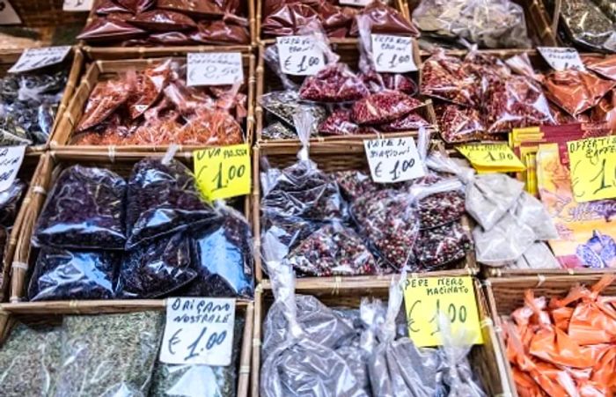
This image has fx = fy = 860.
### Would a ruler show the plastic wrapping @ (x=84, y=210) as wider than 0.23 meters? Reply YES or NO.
NO.

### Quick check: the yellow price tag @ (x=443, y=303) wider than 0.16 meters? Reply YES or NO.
NO.

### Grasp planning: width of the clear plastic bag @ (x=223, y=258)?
0.09 meters.

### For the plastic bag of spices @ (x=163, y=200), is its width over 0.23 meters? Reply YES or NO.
NO.

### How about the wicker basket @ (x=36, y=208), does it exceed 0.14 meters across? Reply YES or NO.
YES.

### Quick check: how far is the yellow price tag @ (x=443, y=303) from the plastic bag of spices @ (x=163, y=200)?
0.45 meters.

